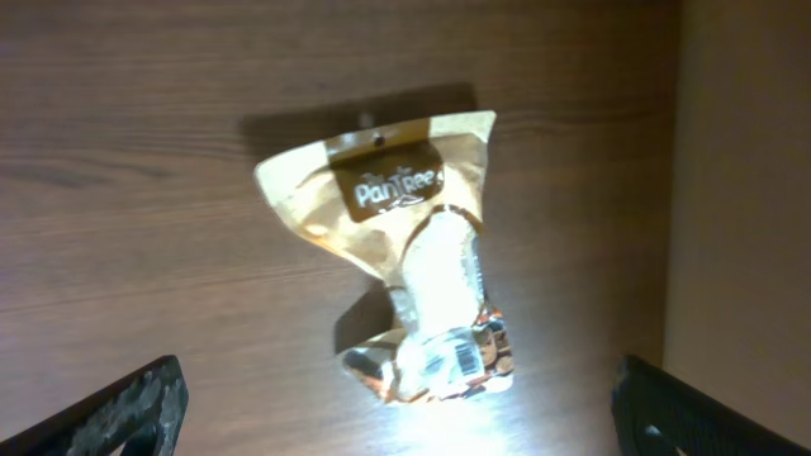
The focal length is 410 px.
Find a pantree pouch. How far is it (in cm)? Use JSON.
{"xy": [373, 190], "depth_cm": 25.5}
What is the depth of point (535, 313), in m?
0.34
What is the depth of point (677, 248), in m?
0.35
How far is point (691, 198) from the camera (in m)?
0.33
